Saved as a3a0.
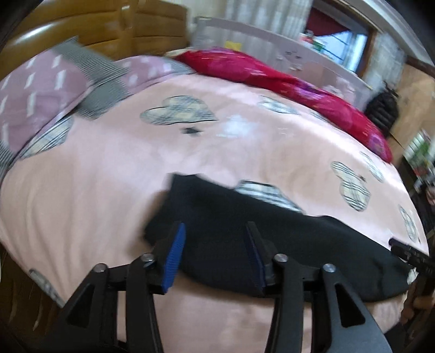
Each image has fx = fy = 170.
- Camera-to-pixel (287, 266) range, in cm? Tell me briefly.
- 6.6 centimeters.
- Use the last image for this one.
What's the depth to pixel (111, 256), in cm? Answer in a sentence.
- The camera is 16.2 centimeters from pixel (111, 256).
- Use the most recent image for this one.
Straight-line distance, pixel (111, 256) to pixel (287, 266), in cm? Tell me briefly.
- Roughly 19.2 centimeters.
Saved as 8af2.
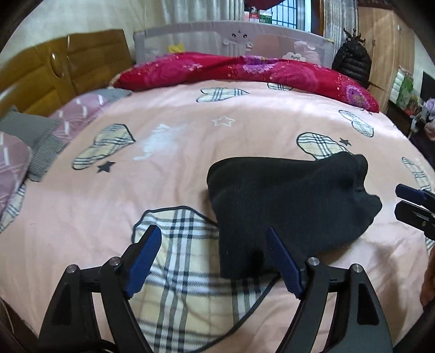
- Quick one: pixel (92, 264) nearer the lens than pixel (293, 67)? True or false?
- True
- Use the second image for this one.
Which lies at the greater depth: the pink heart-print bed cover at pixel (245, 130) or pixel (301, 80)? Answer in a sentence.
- The more distant is pixel (301, 80).
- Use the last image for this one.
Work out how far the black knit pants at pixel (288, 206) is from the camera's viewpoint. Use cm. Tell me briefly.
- Maybe 16.4 centimeters.
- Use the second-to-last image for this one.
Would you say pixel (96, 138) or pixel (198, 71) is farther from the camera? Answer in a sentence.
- That would be pixel (198, 71).
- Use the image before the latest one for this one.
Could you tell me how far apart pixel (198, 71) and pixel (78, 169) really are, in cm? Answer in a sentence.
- I'd say 78.9 centimeters.
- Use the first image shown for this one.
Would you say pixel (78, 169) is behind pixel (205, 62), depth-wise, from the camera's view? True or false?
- False
